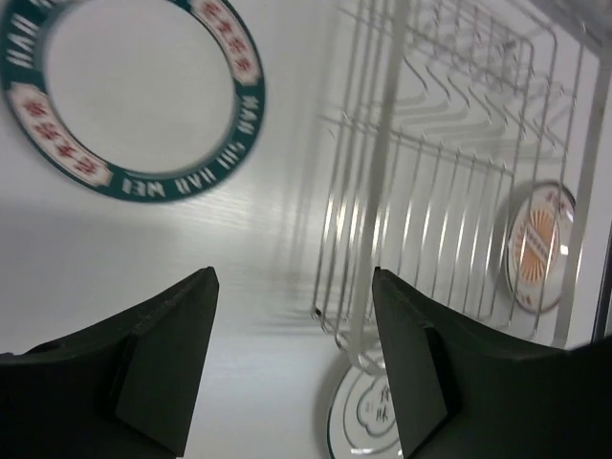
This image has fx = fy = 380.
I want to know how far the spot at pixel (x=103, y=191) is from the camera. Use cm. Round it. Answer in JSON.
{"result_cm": 26}

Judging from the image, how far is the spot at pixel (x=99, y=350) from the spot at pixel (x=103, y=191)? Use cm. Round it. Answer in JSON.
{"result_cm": 22}

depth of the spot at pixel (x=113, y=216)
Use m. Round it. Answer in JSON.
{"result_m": 0.28}

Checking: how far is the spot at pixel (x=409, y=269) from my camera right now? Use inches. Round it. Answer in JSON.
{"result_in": 17}

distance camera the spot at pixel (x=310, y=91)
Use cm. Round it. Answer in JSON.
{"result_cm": 36}

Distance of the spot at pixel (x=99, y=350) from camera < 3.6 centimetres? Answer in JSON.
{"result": false}

